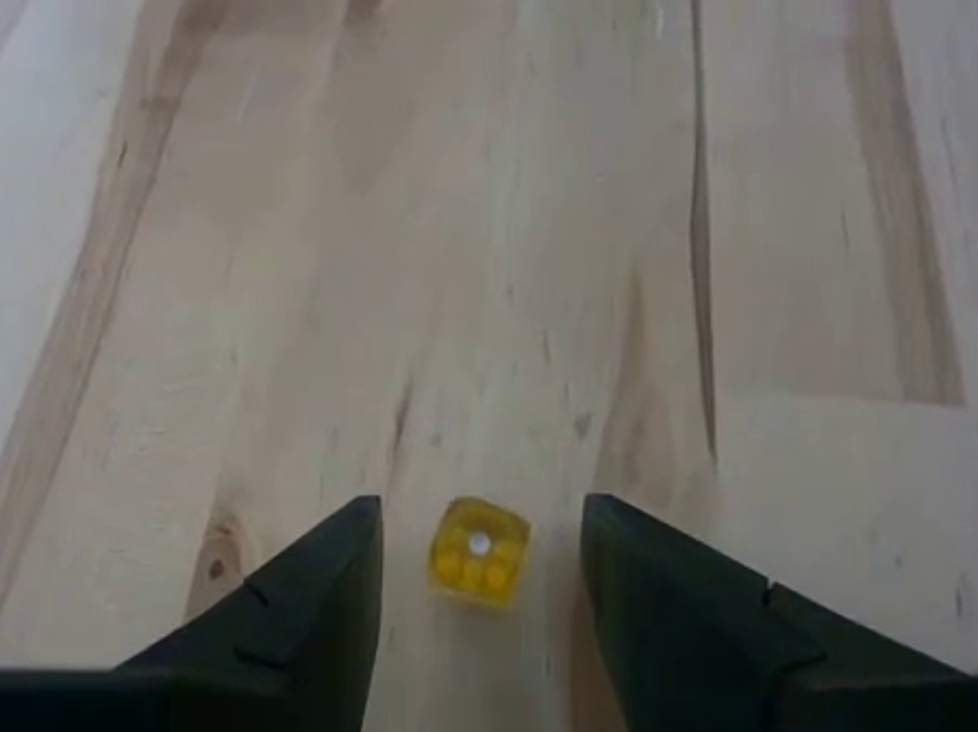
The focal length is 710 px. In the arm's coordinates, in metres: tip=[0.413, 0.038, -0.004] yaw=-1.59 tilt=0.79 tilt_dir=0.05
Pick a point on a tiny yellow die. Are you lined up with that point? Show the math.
Tiny yellow die: at (477, 550)
Spot straight below the gripper: (488, 522)
Offset right in the image ≈ -0.002 m
Offset up in the image ≈ -0.004 m
Image right, in the arm's axes = (cos(yaw), sin(yaw)) = (cos(-1.59), sin(-1.59)) = (-0.019, -1.000)
Image up, in the arm's axes = (-sin(yaw), cos(yaw)) = (1.000, -0.019)
Move = offset right * image right + offset up * image up = -0.002 * (-0.019, -1.000) + (-0.004) * (1.000, -0.019) = (-0.004, 0.002) m
New position = tip + move = (0.413, 0.038) + (-0.004, 0.002) = (0.409, 0.040) m
Length of the move = sqrt((-0.004)^2 + 0.002^2) = 0.004 m
Lined up (within 0.02 m)? 0.004 < 0.02, so yes
